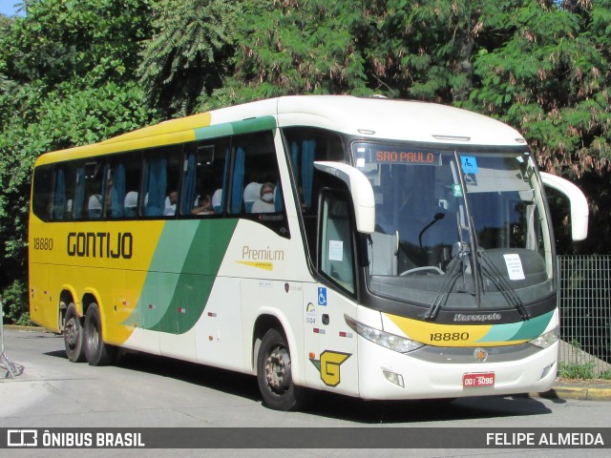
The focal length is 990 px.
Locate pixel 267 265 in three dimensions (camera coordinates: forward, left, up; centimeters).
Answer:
(1197, 46, -44)

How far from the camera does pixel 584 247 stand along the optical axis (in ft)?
62.4

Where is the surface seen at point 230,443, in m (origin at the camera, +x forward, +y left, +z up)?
(9.45, 0.72, -2.05)

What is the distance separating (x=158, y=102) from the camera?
26141mm

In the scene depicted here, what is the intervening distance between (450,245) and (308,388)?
8.04 feet

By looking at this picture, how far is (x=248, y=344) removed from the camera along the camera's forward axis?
40.7 ft

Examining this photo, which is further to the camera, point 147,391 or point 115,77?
point 115,77

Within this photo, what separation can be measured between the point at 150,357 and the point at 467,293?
33.1ft

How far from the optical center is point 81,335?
17.7 meters

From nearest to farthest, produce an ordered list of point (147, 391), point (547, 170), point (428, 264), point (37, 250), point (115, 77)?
point (428, 264), point (147, 391), point (547, 170), point (37, 250), point (115, 77)

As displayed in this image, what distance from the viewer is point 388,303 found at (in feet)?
33.2

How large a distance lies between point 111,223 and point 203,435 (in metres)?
7.12

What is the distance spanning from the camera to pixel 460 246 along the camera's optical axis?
34.3 feet

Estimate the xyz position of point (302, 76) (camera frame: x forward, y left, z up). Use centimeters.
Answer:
(1878, 6, 289)

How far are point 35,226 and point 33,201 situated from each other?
631mm

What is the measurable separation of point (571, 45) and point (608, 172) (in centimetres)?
242

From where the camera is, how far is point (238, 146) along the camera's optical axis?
12.8 metres

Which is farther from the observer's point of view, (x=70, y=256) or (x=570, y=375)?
(x=70, y=256)

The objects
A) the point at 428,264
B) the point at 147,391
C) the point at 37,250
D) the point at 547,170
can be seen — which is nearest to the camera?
the point at 428,264

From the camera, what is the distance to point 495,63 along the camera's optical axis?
16.2m

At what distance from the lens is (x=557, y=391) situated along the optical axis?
45.1ft

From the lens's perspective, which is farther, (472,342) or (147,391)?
(147,391)

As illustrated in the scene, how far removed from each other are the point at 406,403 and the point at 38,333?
20.1 meters
